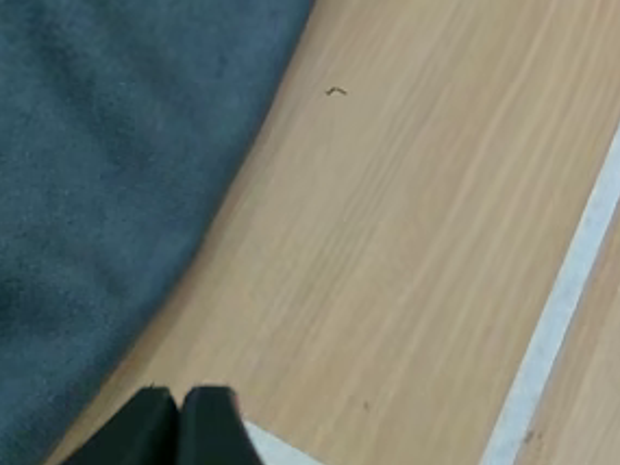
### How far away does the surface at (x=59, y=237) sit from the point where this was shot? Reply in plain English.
Around 13.6 inches.

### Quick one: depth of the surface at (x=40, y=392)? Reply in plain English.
It's roughly 12.6 inches from the lens.

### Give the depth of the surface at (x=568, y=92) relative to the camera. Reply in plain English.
Depth: 15.6 inches.

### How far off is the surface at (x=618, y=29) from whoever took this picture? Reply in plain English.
The camera is 16.1 inches from the surface at (x=618, y=29).

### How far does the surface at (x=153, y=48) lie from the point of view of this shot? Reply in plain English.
Around 14.9 inches.

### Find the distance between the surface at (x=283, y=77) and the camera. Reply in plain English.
It's roughly 15.2 inches from the lens.

